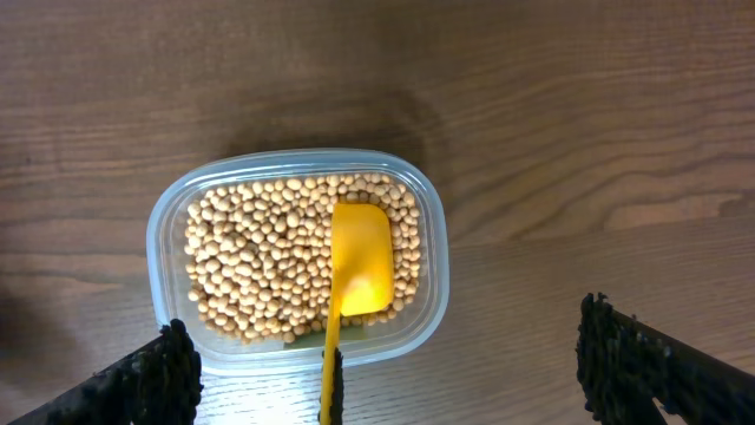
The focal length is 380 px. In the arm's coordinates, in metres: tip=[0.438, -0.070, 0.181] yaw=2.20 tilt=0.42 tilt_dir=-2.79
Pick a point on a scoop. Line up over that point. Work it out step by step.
Scoop: pixel (360, 236)
Spot straight below the gripper: (348, 270)
Error right in the picture ≈ 0.007 m
Error up in the picture ≈ 0.018 m
Picture right, in the arm's axes = (cos(yaw), sin(yaw)) = (cos(2.20), sin(2.20)) = (-0.589, 0.808)
Picture up, in the arm's axes = (-sin(yaw), cos(yaw)) = (-0.808, -0.589)
Move = error right × picture right + error up × picture up = 0.007 × (-0.589, 0.808) + 0.018 × (-0.808, -0.589) = (-0.019, -0.005) m
New position = tip + move = (0.438, -0.070) + (-0.019, -0.005) = (0.419, -0.075) m
Length of the move = √((-0.019)² + (-0.005)²) = 0.01965 m
Lined up to begin with (within 0.02 m)? 0.01965 < 0.02, so yes
